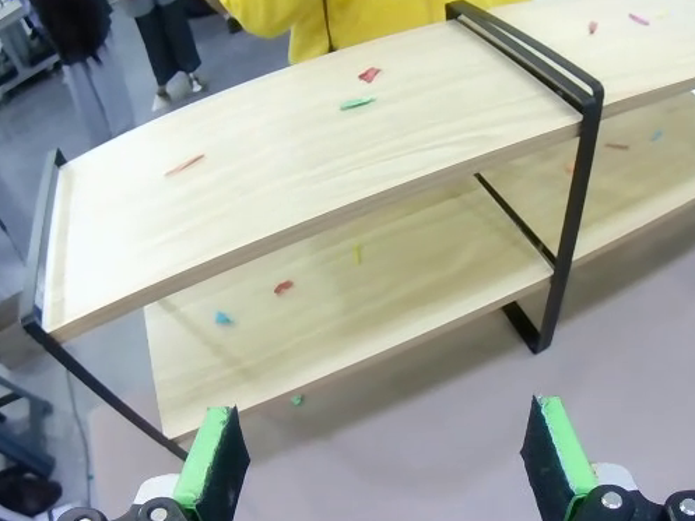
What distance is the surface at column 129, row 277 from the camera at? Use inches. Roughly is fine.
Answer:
The surface at column 129, row 277 sits about 12 in away.
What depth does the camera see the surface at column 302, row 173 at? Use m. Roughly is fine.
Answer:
I'd say 0.33 m.
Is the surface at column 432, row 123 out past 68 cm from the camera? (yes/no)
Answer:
No.
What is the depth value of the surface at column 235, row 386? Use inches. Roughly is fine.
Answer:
The surface at column 235, row 386 sits about 18 in away.
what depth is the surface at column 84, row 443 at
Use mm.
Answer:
1563 mm.
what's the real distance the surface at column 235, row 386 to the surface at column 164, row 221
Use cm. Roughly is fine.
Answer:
Approximately 18 cm.
